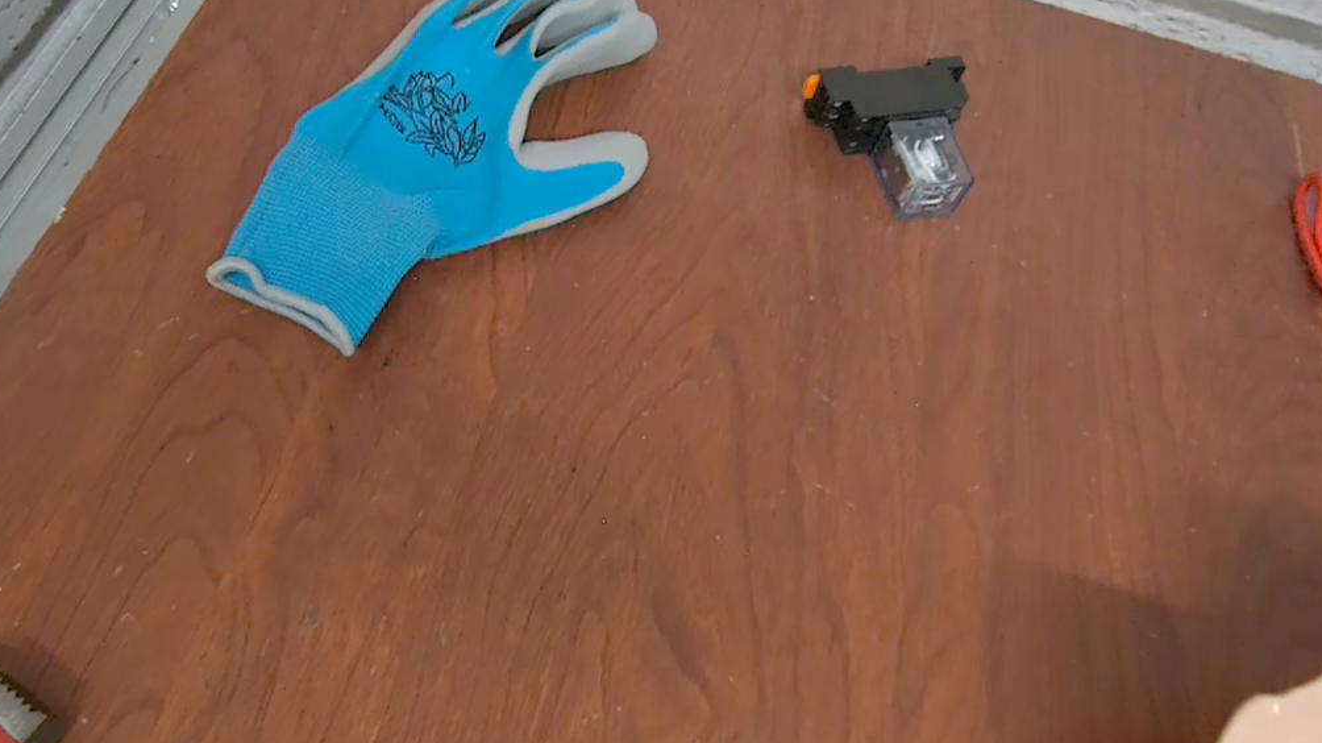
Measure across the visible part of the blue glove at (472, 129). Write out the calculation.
Real size ~ 22.1 cm
Edge pixels: (211, 282), (652, 24)
Size in the image = sqrt((652 - 211)**2 + (282 - 24)**2) = 511 px
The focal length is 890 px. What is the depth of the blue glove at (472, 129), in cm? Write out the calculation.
Depth = focal length * real size / size in the image = 890 * 22.1 / 511 = 38.5 cm
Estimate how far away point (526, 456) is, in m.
0.326
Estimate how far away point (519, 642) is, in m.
0.296
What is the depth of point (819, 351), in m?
0.359
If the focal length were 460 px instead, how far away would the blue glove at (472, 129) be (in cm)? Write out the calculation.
Depth = focal length * real size / size in the image = 460 * 22.1 / 511 = 19.9 cm
